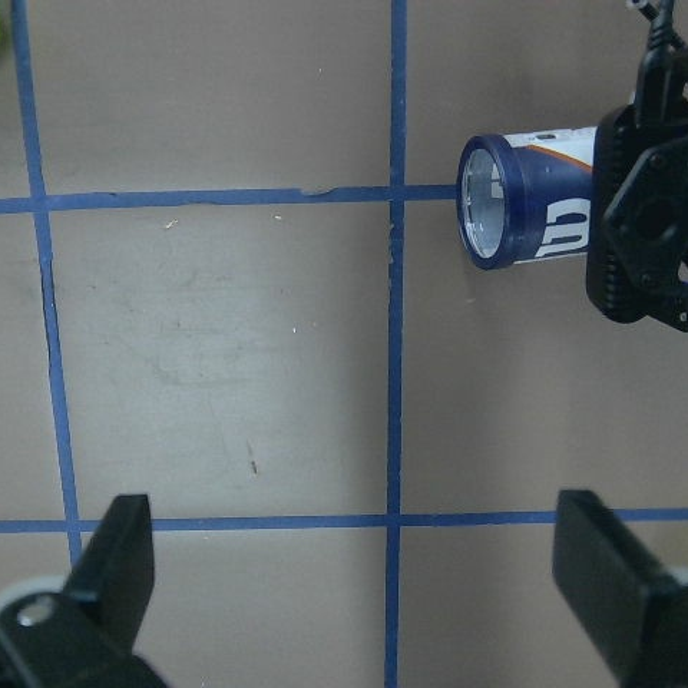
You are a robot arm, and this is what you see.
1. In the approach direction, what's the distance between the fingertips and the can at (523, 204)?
approximately 231 mm
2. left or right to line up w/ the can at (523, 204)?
right
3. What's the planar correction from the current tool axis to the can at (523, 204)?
right 104 mm, up 69 mm
